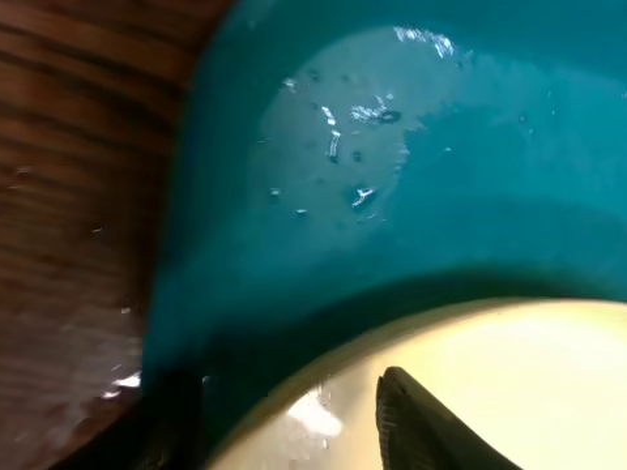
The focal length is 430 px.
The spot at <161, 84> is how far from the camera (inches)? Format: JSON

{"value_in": 3.4}

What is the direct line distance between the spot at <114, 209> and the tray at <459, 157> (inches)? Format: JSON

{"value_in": 3.1}

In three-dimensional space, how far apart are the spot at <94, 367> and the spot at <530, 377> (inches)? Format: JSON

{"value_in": 4.6}

